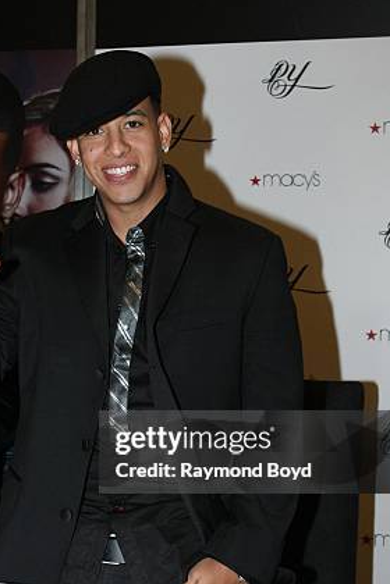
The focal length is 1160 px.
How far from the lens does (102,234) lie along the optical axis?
232 cm

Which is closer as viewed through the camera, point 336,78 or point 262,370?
point 262,370

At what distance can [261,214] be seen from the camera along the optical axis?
3518 millimetres

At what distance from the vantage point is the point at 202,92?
3561mm

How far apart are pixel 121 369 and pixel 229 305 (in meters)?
0.24

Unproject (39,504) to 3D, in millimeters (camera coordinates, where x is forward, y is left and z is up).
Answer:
(2167, 292, -399)

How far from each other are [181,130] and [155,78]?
1279mm

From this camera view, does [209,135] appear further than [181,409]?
Yes

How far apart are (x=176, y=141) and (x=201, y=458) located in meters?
1.58

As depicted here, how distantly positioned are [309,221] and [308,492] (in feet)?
4.19

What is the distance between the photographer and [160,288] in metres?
2.24

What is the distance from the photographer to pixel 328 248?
348 centimetres

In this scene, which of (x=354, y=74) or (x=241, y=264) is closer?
(x=241, y=264)

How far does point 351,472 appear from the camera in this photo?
294cm

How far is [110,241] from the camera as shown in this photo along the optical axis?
2319mm

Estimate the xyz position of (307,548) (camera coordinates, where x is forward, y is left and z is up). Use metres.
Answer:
(2.36, -0.23, -0.52)

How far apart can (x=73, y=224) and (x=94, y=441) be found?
47 cm

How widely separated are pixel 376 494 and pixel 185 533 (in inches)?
54.6

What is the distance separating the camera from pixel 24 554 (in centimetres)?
217

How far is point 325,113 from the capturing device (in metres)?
3.47

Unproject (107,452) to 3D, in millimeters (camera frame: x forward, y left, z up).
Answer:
(2168, 163, -302)
